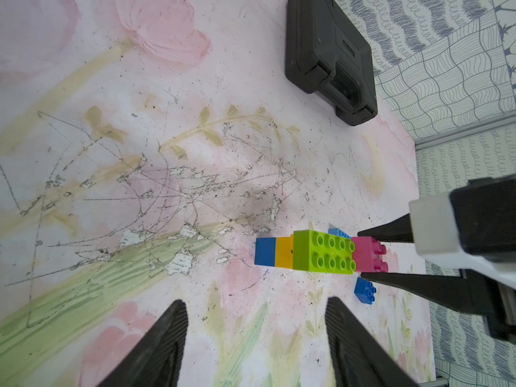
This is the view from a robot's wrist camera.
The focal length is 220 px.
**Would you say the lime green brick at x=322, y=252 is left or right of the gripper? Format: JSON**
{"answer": "right"}

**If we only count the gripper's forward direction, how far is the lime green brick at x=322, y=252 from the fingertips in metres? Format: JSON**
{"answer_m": 0.082}

